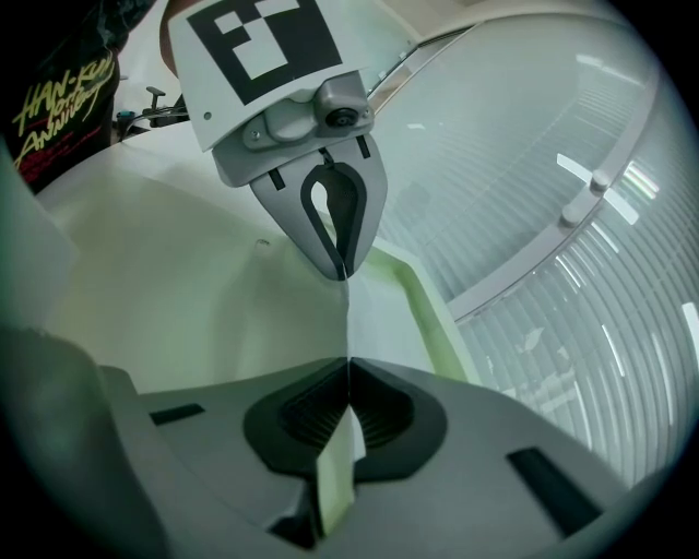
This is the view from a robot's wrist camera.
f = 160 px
Input: What's the depth to the point at <335, 222>? Tell me briefly.
Output: The depth of the point at <335, 222> is 148mm.
Input: Roughly how far is the point at <204, 254> from the point at <423, 316> in the actual scene? Tell me briefly.
Output: The distance from the point at <204, 254> to the point at <423, 316> is 266mm.
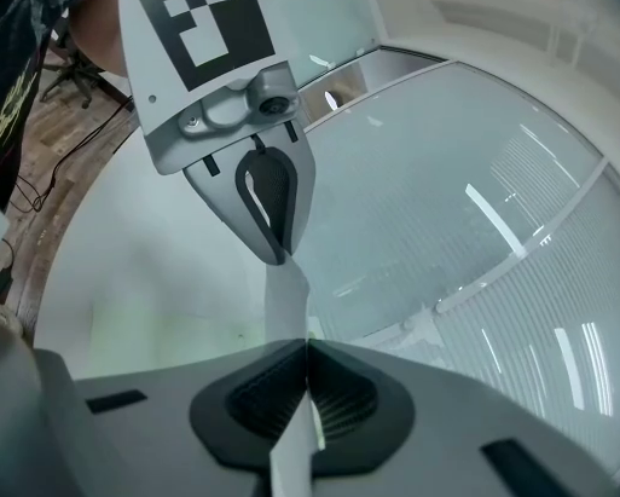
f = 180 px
Input: What's the depth to the point at <306, 132>? Tell me briefly.
Output: The depth of the point at <306, 132> is 888mm.
Input: Roughly how far is the point at <210, 353> from the point at <156, 140> in the actual scene? Tell me briefly.
Output: The distance from the point at <210, 353> to the point at <156, 140> is 279mm.
